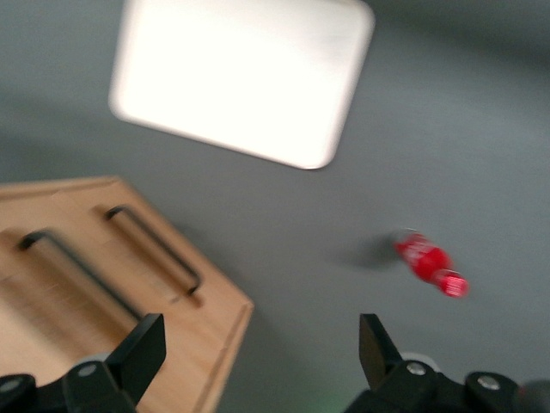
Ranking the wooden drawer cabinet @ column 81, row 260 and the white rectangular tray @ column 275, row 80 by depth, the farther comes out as the white rectangular tray.
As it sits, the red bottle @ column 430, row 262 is 18 cm tall.
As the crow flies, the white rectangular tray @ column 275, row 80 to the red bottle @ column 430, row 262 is 37 cm.
